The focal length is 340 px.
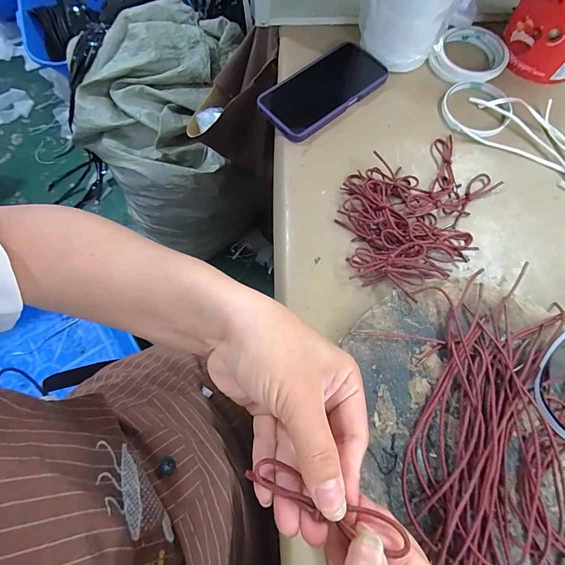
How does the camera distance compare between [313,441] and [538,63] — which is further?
[538,63]

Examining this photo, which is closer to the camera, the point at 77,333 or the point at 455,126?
the point at 455,126

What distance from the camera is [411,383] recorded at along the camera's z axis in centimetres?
30.6

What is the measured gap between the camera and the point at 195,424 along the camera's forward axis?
1.220 ft

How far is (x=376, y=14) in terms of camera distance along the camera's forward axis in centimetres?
39.9

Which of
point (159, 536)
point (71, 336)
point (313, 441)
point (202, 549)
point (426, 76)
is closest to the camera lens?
point (313, 441)

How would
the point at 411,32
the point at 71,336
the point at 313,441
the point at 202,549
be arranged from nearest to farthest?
the point at 313,441 < the point at 202,549 < the point at 411,32 < the point at 71,336

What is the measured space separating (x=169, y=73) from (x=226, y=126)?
257 mm

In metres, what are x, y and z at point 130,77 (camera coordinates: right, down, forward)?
(-0.325, -0.438, 0.734)

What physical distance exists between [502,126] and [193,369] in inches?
18.75

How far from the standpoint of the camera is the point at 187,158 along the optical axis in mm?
745

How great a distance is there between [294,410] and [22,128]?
142.2 cm

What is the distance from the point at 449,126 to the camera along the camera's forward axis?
16.20 inches

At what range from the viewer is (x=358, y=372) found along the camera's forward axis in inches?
7.70

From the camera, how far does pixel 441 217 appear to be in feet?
1.25

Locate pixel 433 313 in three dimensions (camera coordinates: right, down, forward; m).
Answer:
(0.144, 0.029, 0.327)

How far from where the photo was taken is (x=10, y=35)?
1.19 meters

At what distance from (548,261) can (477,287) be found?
9.6cm

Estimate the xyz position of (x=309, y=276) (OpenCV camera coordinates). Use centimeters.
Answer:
(2.8, -0.6, 35.4)

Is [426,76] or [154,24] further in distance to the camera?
[154,24]

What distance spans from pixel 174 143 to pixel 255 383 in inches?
27.30

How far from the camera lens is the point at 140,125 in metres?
0.74

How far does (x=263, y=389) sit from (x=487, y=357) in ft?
0.78
